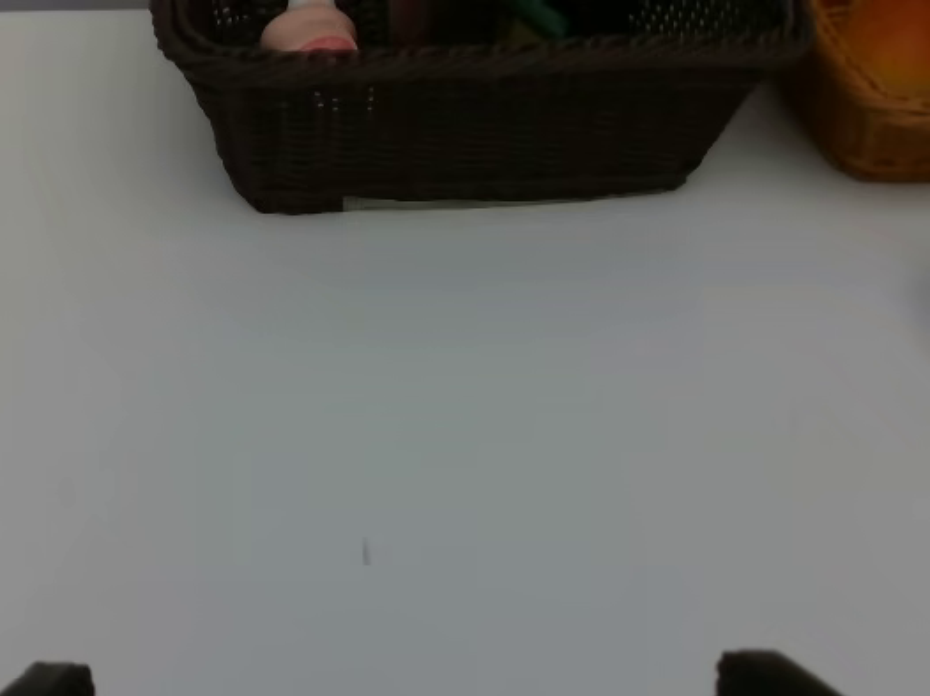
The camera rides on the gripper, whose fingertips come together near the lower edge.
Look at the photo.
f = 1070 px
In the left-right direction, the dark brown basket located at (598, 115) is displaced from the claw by 10.5 cm to the right.
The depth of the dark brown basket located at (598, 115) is 51.0 cm.
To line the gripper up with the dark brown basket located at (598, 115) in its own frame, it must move 1.2 cm up.
